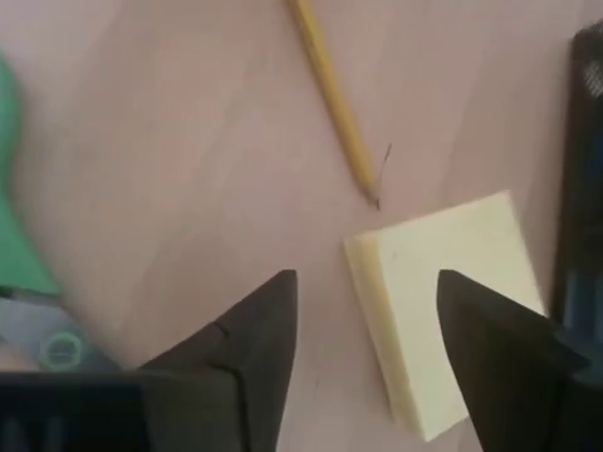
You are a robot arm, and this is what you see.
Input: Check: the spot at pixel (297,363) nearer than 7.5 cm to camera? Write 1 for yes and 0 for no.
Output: 0
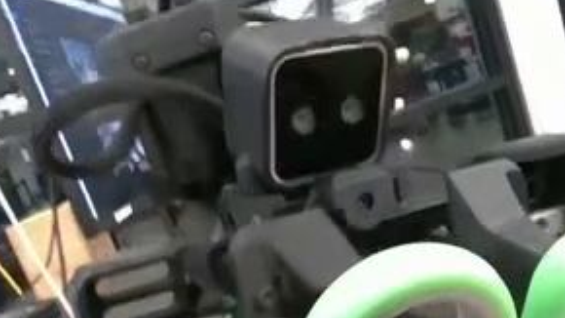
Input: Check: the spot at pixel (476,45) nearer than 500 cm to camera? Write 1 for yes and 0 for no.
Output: 1
